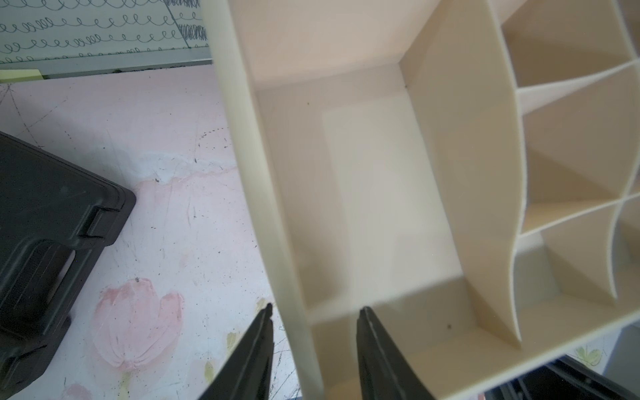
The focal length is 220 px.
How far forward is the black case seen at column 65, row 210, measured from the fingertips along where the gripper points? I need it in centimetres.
14.6 cm.
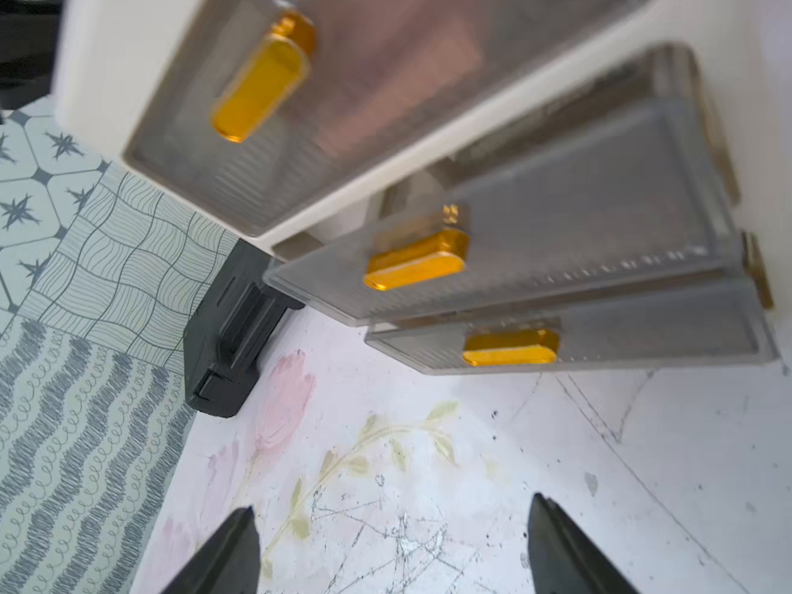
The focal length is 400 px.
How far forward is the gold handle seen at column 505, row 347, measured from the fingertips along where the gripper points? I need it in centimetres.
9.8 cm.
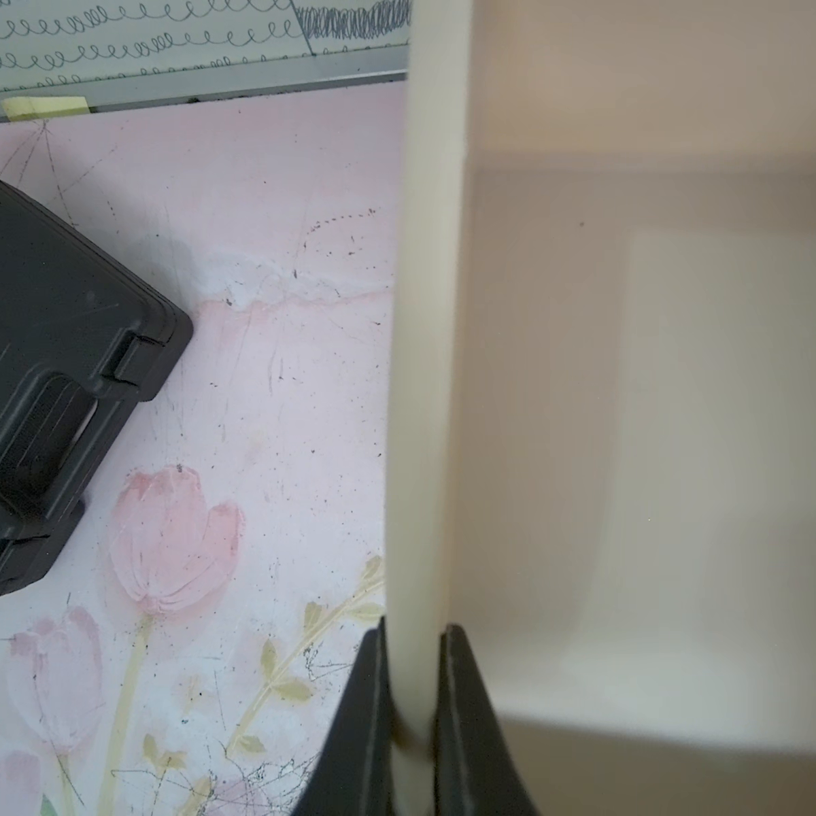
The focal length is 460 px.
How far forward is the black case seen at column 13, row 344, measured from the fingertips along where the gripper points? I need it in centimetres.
22.7 cm.
